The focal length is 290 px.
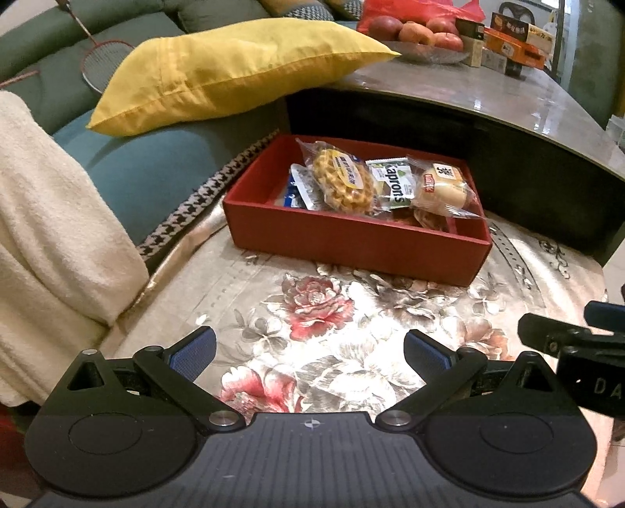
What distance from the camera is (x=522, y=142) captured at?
0.935 ft

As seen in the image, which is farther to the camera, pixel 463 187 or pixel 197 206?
pixel 197 206

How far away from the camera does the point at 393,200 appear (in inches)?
13.09

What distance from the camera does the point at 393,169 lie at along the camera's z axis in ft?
1.15

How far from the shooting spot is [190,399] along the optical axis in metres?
0.07

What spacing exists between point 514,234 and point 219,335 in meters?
0.42

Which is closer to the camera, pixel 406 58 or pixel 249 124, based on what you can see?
pixel 249 124

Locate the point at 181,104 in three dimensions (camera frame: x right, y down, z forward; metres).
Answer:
(-0.157, -0.192, 0.288)

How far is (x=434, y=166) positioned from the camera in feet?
0.98

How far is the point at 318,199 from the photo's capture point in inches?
12.46

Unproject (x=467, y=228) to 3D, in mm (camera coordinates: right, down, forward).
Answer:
(189, -43, 316)

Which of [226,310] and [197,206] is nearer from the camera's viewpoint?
[226,310]

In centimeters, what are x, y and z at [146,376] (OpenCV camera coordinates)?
(-5.2, 3.5, 7.7)

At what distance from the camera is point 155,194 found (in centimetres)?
28.9

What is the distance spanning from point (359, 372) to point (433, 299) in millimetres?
115

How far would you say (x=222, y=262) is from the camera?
1.115ft

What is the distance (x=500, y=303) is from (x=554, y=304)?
0.09 meters

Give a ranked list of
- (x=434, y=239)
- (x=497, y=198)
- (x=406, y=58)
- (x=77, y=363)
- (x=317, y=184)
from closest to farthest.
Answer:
(x=77, y=363)
(x=434, y=239)
(x=317, y=184)
(x=497, y=198)
(x=406, y=58)

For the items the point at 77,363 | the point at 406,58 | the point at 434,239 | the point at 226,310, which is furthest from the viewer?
the point at 406,58

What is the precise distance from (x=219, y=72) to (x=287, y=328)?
302 mm

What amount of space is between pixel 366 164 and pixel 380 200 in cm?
6.7

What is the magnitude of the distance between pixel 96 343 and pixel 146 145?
0.818 feet

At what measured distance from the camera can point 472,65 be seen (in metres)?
0.50
